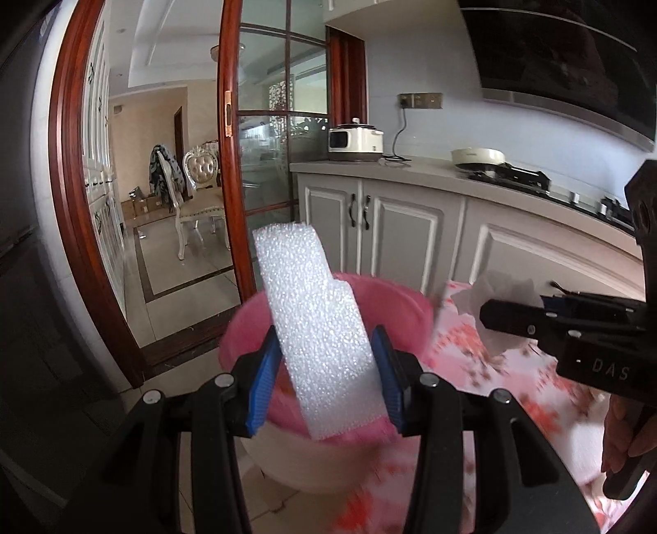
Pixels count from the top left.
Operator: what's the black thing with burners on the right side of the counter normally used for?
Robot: cooking food
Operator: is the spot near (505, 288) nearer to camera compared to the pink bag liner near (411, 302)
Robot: yep
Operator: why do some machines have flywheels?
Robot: a flywheel stores spinning energy so the machine runs more smoothly.
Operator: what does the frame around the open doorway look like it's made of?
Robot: it looks like reddish-brown polished wood.
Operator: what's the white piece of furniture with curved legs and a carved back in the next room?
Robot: a dining chair
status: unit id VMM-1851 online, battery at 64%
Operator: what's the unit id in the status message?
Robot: VMM-1851
